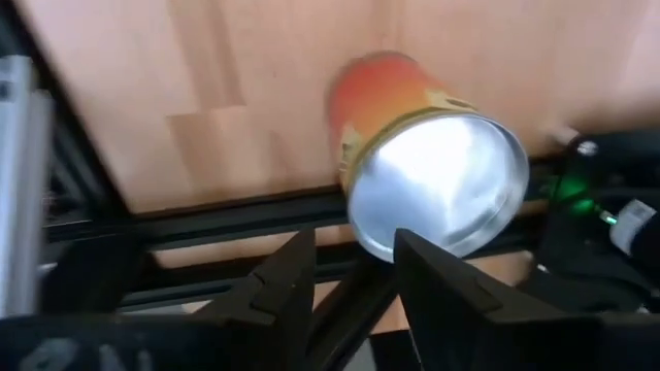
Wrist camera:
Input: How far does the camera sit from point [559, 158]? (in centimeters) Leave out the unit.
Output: 21.9
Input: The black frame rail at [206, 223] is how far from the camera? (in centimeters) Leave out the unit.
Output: 21.5
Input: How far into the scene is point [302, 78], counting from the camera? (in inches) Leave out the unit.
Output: 7.2
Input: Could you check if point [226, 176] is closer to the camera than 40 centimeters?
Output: yep
